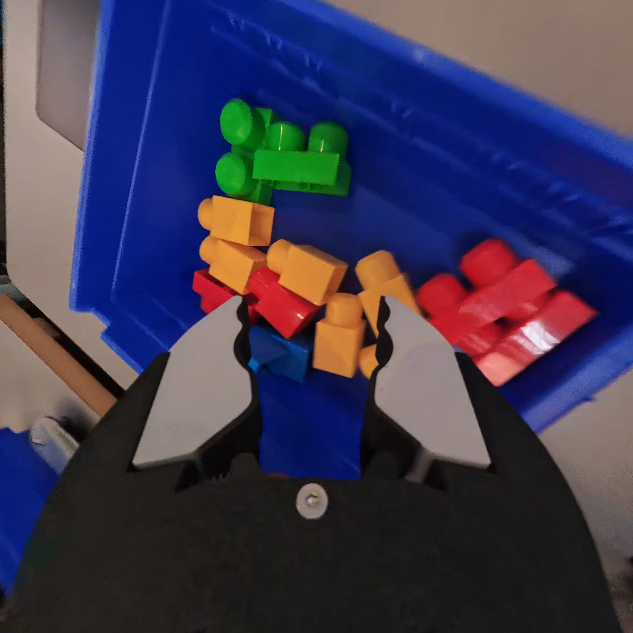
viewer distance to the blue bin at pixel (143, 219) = 19.7 centimetres
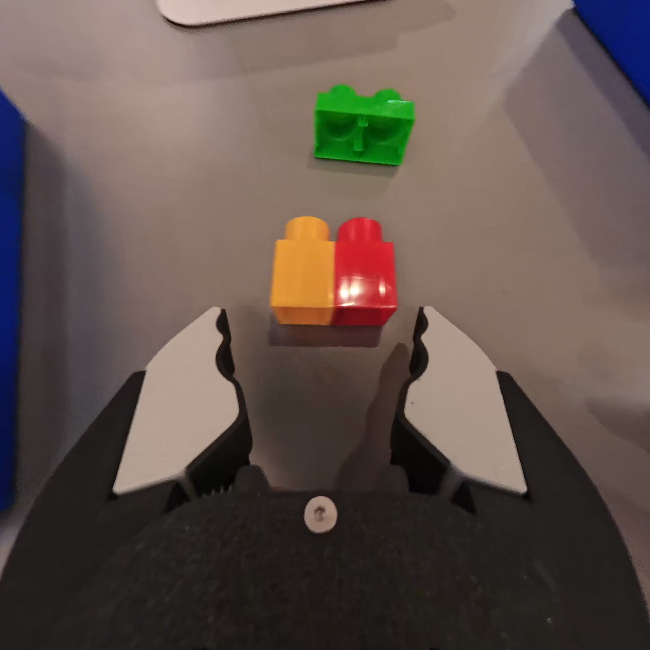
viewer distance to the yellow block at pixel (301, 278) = 13.8 centimetres
